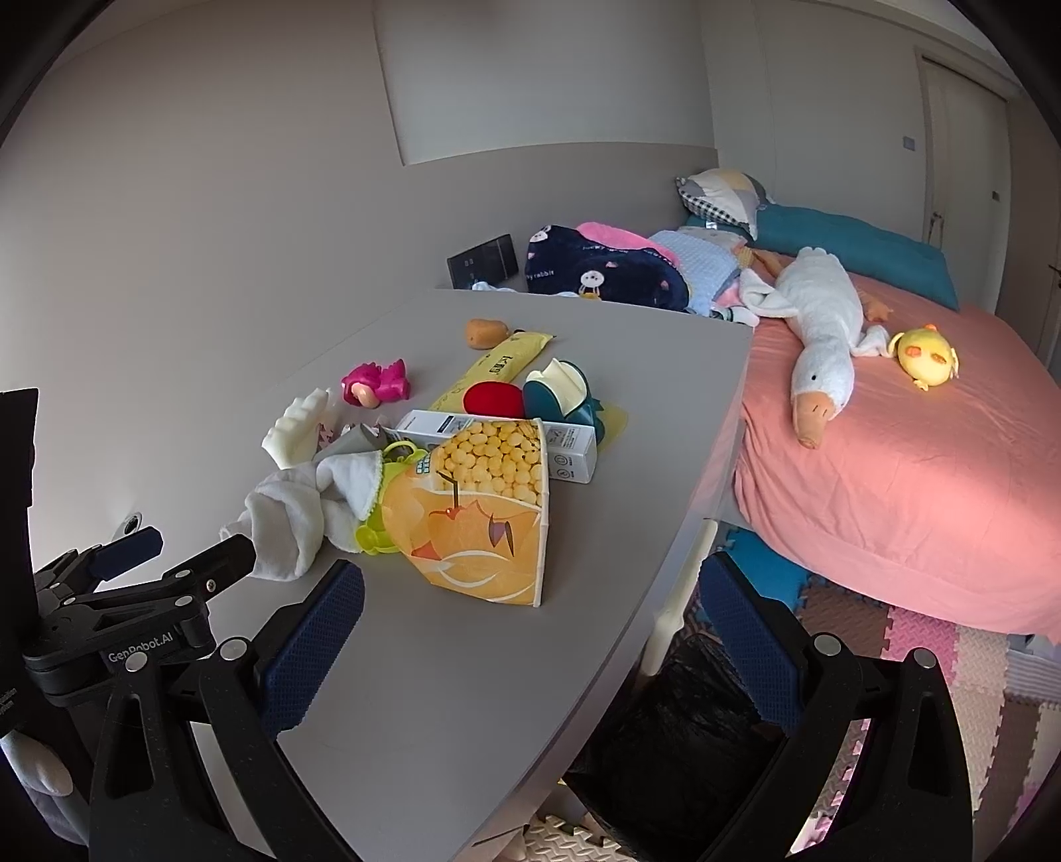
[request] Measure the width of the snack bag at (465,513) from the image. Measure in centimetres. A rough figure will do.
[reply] Close to 9 centimetres.
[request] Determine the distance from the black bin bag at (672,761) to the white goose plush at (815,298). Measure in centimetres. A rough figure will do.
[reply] roughly 111 centimetres
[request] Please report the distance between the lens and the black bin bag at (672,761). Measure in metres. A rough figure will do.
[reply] That's 0.59 metres.
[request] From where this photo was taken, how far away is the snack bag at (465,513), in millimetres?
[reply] It's 205 millimetres away.
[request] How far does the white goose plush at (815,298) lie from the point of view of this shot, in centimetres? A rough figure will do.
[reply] It's 79 centimetres away.
